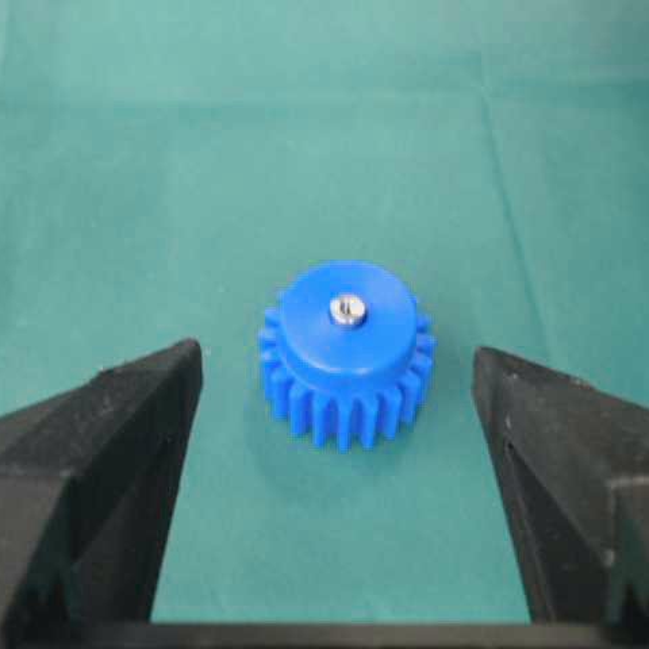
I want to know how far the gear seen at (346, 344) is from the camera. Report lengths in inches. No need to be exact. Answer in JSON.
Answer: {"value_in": 12}
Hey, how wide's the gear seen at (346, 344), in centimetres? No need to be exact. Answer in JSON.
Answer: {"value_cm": 6}
